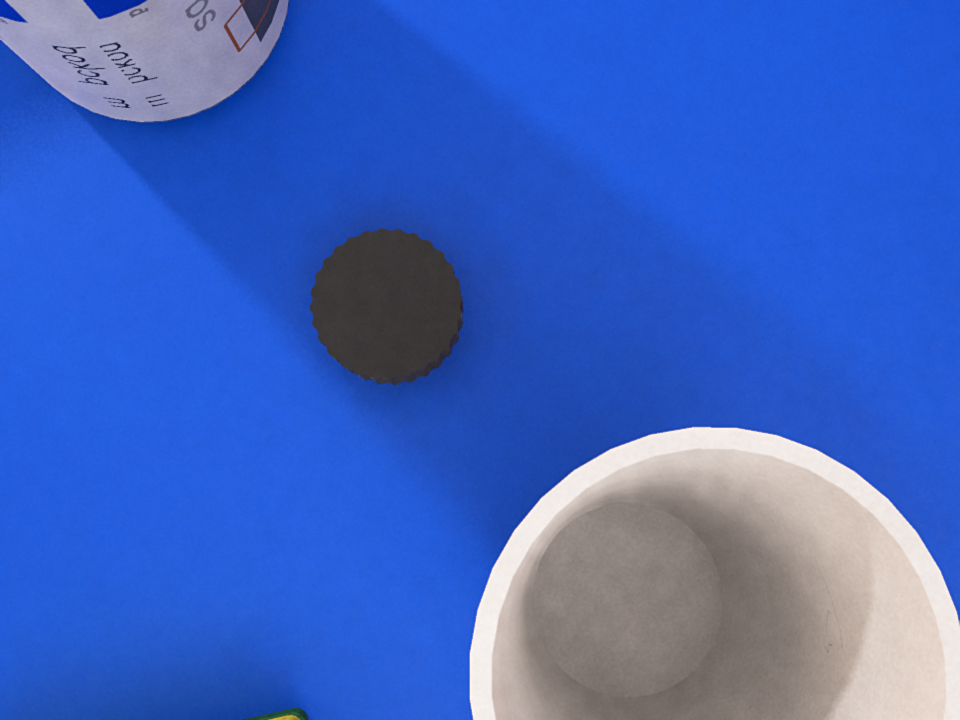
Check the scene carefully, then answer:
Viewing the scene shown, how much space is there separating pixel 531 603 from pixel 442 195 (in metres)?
0.096

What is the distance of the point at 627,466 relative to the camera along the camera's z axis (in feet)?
0.482

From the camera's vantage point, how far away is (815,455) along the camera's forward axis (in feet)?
0.479

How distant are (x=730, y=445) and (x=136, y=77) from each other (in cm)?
14.6

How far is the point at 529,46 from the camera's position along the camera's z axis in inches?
9.75

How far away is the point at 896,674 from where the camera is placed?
0.155 meters

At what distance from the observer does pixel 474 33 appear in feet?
0.813

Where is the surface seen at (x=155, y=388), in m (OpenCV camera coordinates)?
(-0.075, 0.007, 0.238)

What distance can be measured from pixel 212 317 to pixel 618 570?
0.362 feet

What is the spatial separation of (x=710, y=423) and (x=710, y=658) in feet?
0.172

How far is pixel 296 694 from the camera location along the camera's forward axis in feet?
0.758

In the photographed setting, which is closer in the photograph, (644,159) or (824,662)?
(824,662)

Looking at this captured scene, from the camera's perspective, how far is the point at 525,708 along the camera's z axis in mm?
173

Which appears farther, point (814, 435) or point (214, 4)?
point (814, 435)

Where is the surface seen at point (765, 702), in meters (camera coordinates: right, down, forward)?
(0.054, 0.064, 0.193)

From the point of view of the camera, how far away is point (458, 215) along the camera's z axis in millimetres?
243

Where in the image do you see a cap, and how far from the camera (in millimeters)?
[387, 306], 225 millimeters
